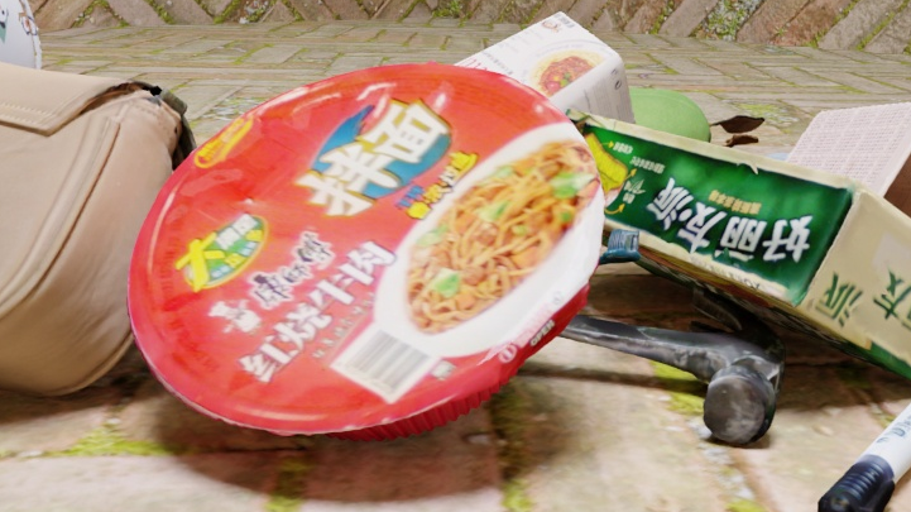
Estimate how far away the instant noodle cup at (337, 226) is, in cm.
48.1
